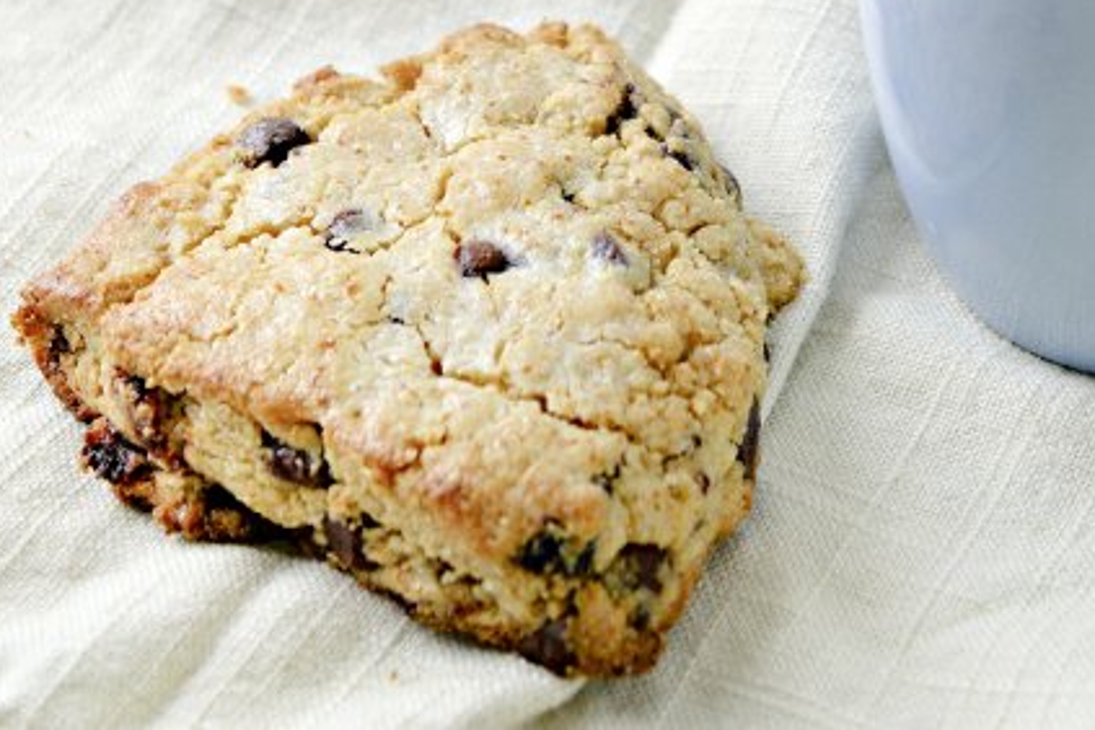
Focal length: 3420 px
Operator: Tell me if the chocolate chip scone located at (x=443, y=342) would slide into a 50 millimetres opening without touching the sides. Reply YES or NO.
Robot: NO
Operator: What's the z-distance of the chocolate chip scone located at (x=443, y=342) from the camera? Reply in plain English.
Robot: The chocolate chip scone located at (x=443, y=342) is at a depth of 0.42 metres.
